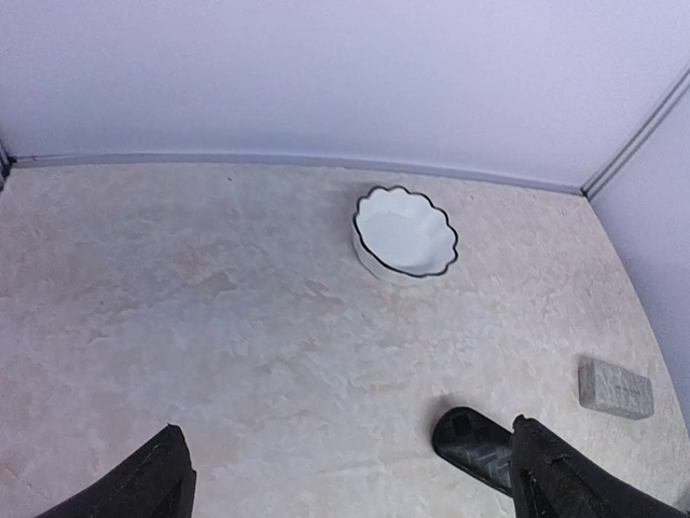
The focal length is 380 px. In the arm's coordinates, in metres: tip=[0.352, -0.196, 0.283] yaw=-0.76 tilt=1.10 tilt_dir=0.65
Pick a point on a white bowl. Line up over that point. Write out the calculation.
White bowl: at (405, 237)
Going straight down, the gripper lands at: (267, 480)
Gap right in the picture: about 0.160 m
Gap up in the picture: about 0.303 m
Picture right, in the arm's axes = (cos(yaw), sin(yaw)) = (cos(-0.76), sin(-0.76)) = (0.725, -0.689)
Picture up, in the arm's axes = (-sin(yaw), cos(yaw)) = (0.689, 0.725)
Move = gap right * picture right + gap up * picture up = 0.160 * (0.725, -0.689) + 0.303 * (0.689, 0.725) = (0.325, 0.109) m
Target = tip + move = (0.352, -0.196) + (0.325, 0.109) = (0.677, -0.087) m
Distance to move = sqrt(0.325^2 + 0.109^2) = 0.343 m
Lined up to begin with (within 0.02 m)? 0.343 >= 0.02, so no
